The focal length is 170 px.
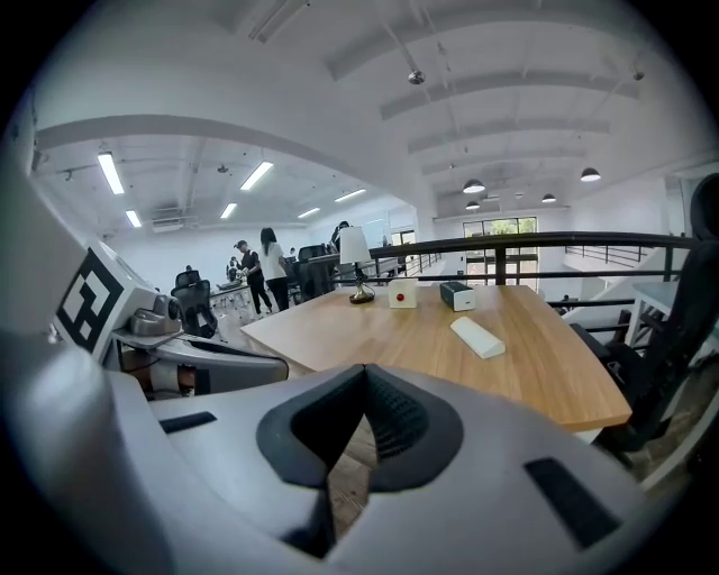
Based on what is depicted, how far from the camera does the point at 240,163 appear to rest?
306.4 cm

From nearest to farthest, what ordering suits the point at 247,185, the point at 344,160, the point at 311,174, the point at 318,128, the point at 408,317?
1. the point at 408,317
2. the point at 318,128
3. the point at 344,160
4. the point at 247,185
5. the point at 311,174

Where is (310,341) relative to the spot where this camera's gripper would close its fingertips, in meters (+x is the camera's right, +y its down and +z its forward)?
(-0.158, 0.135, 0.412)

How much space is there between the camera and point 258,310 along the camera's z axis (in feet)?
10.090

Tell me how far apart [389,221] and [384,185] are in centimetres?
278.1

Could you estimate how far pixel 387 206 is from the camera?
561.5cm

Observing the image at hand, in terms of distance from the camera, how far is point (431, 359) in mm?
348

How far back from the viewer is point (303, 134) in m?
1.474

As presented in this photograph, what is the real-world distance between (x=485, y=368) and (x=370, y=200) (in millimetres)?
6309

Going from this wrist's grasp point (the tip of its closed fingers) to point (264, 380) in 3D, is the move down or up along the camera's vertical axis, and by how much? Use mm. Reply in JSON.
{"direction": "down", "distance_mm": 21}

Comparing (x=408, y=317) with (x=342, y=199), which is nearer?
(x=408, y=317)

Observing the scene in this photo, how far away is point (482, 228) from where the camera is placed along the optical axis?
5146 mm

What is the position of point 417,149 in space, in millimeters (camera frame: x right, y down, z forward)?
(1412, -3409, 3556)

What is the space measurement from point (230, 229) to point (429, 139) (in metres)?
6.565

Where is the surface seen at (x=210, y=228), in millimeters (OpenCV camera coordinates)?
(-4998, -1824, 4372)

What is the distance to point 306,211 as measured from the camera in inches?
249.68

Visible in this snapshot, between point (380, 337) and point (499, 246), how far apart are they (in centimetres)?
84.2

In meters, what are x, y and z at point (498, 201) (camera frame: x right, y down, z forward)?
(4.656, -2.806, 4.545)

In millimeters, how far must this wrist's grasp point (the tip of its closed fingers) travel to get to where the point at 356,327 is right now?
494

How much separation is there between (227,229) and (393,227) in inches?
230.13

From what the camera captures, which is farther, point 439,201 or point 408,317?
point 439,201

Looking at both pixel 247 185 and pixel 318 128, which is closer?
pixel 318 128

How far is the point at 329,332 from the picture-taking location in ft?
1.874

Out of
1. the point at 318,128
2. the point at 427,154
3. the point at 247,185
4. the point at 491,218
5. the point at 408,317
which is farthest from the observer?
the point at 491,218

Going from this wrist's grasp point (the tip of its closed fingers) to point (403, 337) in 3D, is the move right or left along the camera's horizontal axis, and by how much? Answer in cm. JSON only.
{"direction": "right", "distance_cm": 12.9}

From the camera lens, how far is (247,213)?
5.106 m

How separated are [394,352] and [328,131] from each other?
8.474ft
